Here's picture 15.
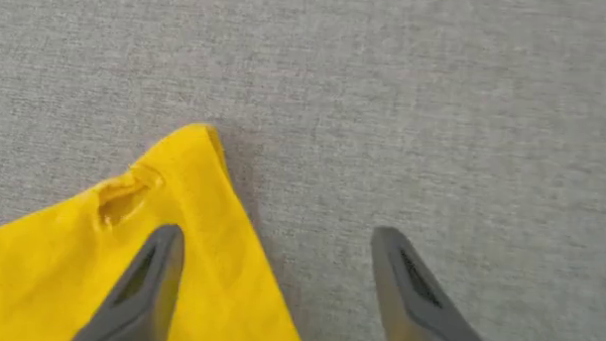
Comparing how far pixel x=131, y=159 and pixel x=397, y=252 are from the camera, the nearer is pixel x=397, y=252.
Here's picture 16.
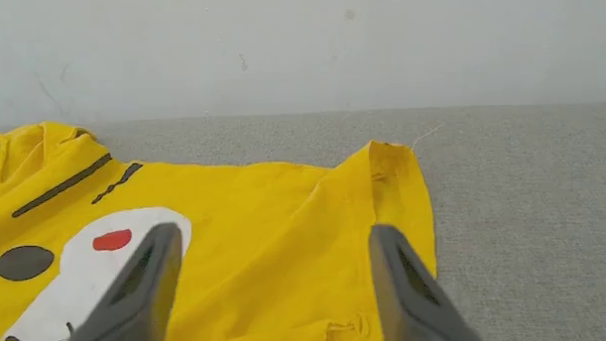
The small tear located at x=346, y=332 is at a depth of 22.8 centimetres.
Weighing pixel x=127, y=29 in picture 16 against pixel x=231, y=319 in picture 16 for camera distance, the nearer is pixel x=231, y=319 in picture 16.
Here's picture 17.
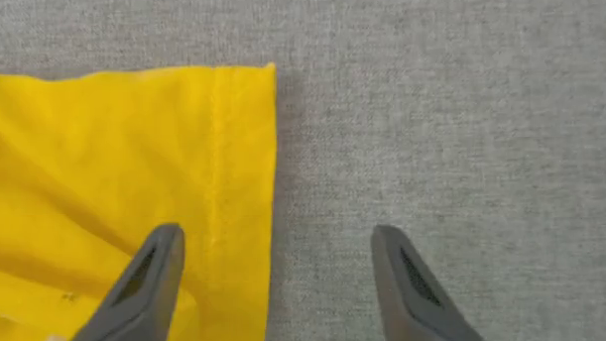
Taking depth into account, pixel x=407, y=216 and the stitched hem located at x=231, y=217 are 4.9 centimetres apart.
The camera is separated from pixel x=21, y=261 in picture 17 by 13.4 centimetres.
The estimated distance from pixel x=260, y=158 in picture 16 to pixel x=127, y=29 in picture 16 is 29.7 centimetres.
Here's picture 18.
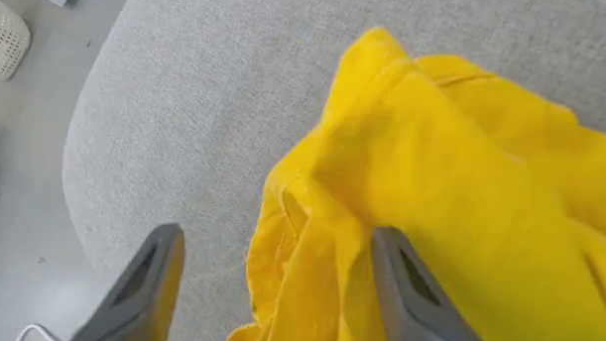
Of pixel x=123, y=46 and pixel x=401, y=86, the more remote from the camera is pixel x=123, y=46.
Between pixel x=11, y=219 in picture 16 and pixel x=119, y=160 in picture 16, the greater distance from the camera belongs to pixel x=119, y=160 in picture 16.
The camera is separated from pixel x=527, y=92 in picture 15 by 15.1 centimetres.
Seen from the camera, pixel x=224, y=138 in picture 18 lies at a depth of 23.0 centimetres.
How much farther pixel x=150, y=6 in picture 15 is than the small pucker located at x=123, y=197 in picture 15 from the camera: 3.0 centimetres.
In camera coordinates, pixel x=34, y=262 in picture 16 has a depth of 29.0 centimetres.
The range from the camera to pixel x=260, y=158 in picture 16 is 37.7 centimetres.
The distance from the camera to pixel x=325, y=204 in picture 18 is 11.6 centimetres.
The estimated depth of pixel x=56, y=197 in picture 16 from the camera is 33.1 centimetres.
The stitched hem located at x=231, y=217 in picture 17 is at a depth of 13.3 centimetres.
